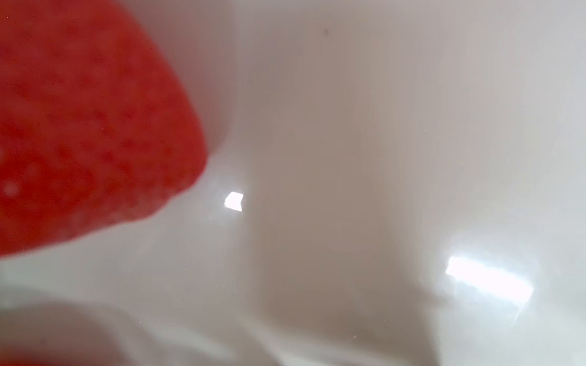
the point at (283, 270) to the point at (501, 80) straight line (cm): 6
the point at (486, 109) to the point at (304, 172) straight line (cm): 3
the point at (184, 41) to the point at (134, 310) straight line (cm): 6
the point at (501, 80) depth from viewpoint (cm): 5
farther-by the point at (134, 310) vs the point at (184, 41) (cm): 3
